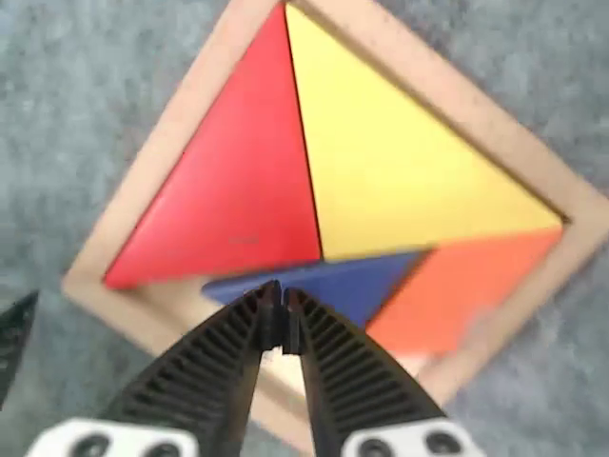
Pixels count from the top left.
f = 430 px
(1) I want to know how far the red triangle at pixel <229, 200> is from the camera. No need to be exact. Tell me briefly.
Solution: Roughly 5 inches.
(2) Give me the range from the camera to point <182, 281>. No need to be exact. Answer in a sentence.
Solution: The depth is 5 inches.
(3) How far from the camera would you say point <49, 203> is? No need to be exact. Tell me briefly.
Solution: Roughly 5 inches.
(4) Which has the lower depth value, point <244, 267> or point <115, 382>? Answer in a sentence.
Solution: The nearer one is point <244, 267>.
